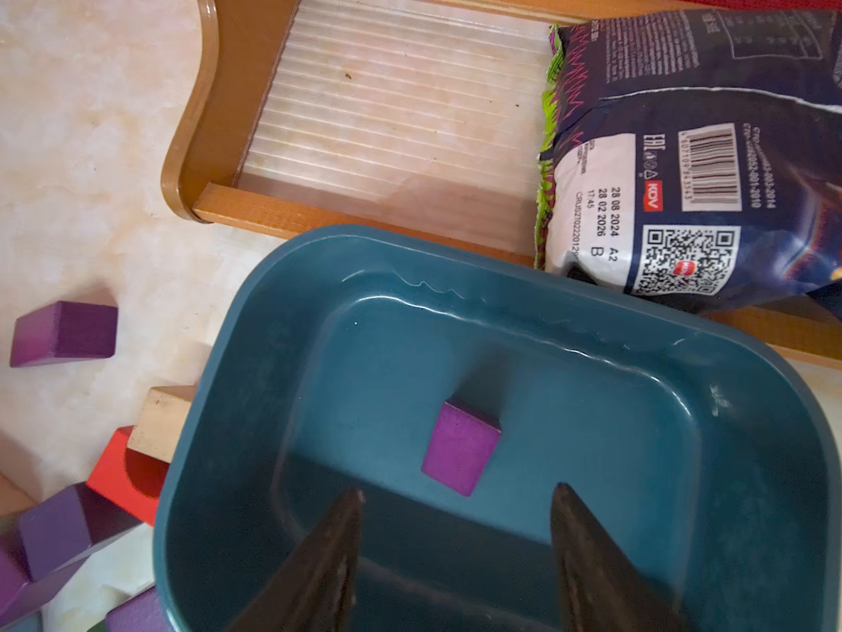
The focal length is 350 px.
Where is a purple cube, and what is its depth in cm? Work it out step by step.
Pixel: (465, 437)
Edges: (432, 436), (487, 463)
Apparent size = √((487 − 432)² + (463 − 436)²) = 61 px
Real size ≈ 2.8 cm
Distance = focal length × real size / apparent size = 350 × 2.8 / 61 = 16.1 cm
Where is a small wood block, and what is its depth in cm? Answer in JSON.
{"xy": [128, 475], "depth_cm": 17.5}
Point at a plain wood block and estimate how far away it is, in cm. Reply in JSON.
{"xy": [167, 406], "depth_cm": 17.8}
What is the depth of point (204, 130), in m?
0.20
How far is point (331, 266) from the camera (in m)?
0.17
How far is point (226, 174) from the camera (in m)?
0.22
